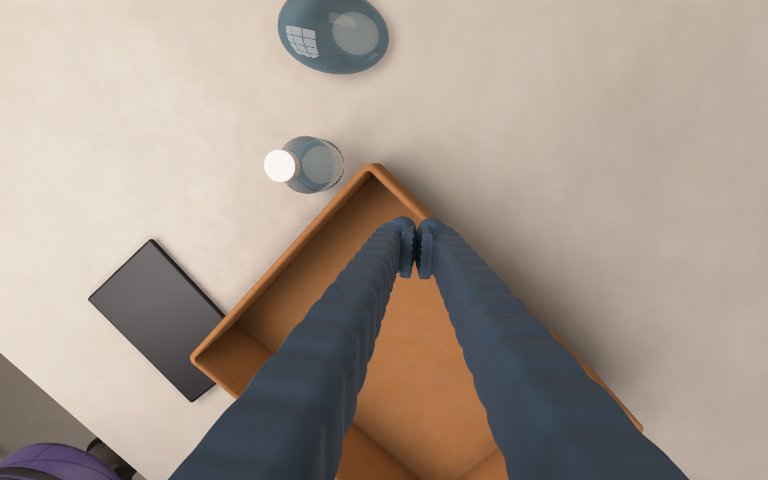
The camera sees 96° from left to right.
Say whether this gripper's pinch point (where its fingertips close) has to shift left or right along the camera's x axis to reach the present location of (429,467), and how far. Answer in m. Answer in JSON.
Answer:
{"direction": "right", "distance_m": 0.049}

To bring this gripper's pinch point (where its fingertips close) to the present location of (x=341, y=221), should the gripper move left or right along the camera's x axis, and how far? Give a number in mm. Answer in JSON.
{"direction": "left", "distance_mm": 89}

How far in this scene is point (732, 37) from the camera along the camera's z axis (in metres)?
0.423

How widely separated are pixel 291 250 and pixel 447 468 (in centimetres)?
46.3

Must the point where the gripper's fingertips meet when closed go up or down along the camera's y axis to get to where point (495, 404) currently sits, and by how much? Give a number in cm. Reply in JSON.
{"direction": "down", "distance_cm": 4.6}

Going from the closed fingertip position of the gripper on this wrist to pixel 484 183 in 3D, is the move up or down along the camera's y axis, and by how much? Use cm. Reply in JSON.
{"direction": "up", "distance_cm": 8.4}

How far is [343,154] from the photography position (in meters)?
0.486

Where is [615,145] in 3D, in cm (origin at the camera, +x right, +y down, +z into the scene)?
(30.7, -12.5, 45.8)

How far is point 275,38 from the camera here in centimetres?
45.9

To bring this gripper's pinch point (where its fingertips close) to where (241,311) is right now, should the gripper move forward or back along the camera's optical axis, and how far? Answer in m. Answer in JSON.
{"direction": "forward", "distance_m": 0.155}

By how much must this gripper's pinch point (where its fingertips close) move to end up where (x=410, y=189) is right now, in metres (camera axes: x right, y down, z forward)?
(0.010, -0.077, 0.188)

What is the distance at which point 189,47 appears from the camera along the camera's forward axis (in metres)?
0.469

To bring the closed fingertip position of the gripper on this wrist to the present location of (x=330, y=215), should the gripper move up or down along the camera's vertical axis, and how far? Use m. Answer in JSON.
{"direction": "up", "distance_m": 0.035}

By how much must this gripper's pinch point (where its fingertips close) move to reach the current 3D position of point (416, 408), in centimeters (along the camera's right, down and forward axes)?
(2.5, 26.6, 25.5)

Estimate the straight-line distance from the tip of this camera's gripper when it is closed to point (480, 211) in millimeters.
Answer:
222

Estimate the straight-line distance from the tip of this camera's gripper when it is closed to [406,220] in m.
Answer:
0.026

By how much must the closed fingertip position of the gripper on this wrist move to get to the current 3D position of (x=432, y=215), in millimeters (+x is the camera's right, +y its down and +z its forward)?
(37, -38, 157)

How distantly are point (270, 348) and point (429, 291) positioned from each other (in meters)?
0.269

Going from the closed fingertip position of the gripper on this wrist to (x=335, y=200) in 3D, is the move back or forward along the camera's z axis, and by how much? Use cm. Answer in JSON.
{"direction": "forward", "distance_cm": 7.8}

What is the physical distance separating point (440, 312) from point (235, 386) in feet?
0.978
